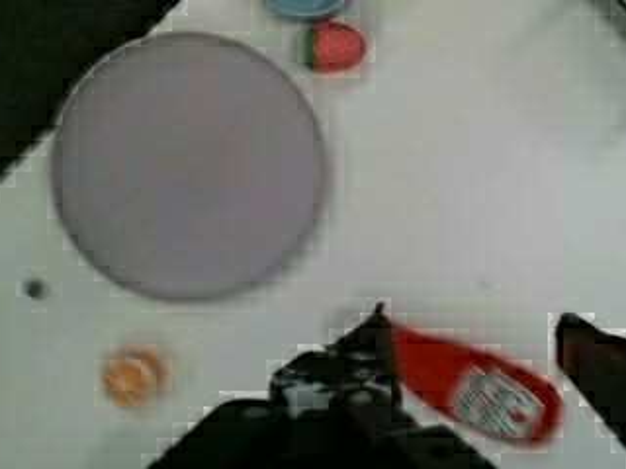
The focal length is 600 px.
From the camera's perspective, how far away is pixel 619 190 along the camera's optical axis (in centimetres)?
57.8

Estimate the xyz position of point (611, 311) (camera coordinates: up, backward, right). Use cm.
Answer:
(-7.6, -57.5, 29.3)

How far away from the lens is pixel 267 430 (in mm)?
99

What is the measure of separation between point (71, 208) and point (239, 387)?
0.767ft

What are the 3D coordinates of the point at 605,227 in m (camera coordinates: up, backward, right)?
(0.007, -0.579, 0.289)

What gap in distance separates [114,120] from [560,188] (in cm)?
43.0

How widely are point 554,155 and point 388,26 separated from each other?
0.687 feet

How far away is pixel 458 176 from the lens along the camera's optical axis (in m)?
0.589

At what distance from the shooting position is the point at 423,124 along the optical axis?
0.592 metres

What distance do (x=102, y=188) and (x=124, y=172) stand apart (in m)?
0.025

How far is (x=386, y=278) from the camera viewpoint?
0.593 metres

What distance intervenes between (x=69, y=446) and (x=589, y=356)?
1.904ft

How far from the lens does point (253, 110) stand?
0.571 metres

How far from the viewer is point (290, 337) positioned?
0.599 m

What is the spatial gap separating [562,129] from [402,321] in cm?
24.9

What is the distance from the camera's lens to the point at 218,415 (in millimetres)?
104

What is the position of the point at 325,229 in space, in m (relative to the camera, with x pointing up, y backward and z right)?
(0.005, -0.595, 0.013)

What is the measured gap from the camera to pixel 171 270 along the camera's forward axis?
1.921 ft
